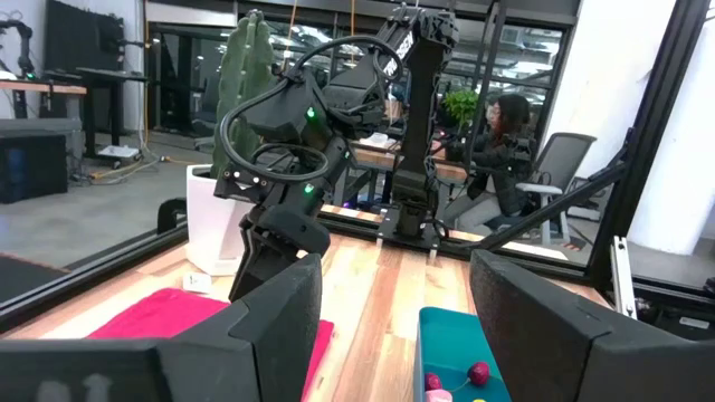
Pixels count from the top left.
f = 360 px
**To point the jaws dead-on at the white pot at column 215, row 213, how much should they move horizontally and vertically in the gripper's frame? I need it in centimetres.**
left by 21.2 centimetres, down by 12.6 centimetres

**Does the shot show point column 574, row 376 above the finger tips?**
no

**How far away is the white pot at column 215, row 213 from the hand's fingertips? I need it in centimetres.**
approximately 43.9 centimetres

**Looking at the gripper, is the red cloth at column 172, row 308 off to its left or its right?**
left

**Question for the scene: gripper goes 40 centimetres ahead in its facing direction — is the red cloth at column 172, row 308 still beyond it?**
no

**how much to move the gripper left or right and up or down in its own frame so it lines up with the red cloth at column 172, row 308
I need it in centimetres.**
left by 23.4 centimetres, down by 20.6 centimetres

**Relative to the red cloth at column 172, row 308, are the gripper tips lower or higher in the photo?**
higher

